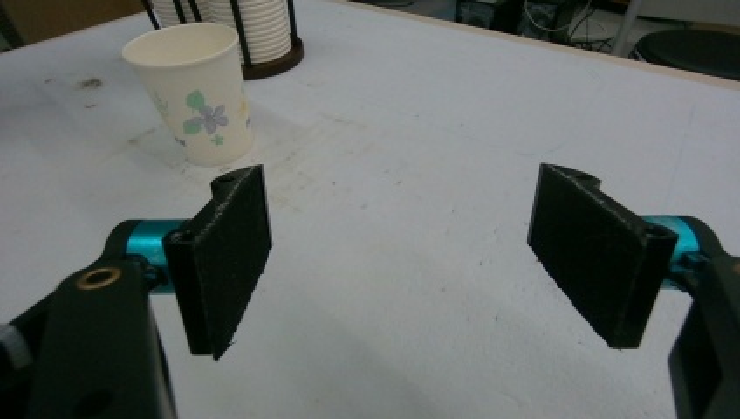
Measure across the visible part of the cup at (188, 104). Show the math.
Physical size ≈ 9.7 cm
Endpoints: (177, 27), (198, 165)
Apparent size = √((198 − 177)² + (165 − 27)²) = 140 px
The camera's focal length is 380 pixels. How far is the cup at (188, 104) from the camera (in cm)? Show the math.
Distance from the camera = focal length × physical size / apparent size = 380 × 9.7 / 140 = 26.3 cm
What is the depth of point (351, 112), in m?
0.33
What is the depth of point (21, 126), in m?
0.33
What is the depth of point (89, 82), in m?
0.39
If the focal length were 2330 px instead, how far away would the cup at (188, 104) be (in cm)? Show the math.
Distance from the camera = focal length × physical size / apparent size = 2330 × 9.7 / 140 = 161.4 cm
